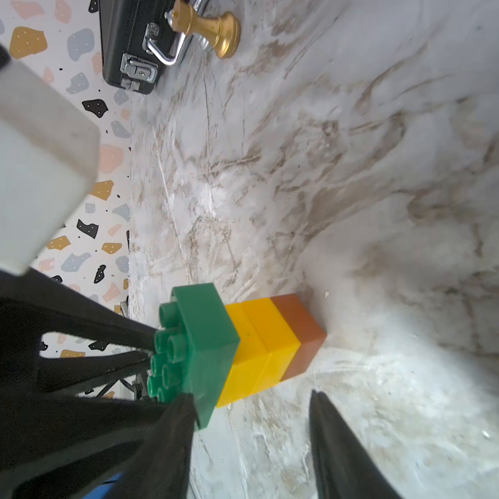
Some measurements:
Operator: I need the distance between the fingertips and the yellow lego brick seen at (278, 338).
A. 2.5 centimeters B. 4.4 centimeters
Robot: B
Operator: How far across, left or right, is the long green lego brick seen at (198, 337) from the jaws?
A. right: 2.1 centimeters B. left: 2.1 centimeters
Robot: B
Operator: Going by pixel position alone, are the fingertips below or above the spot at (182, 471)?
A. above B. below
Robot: A
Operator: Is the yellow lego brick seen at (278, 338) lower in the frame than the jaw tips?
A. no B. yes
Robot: A
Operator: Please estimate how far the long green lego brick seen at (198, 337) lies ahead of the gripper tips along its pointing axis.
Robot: 1.6 centimeters
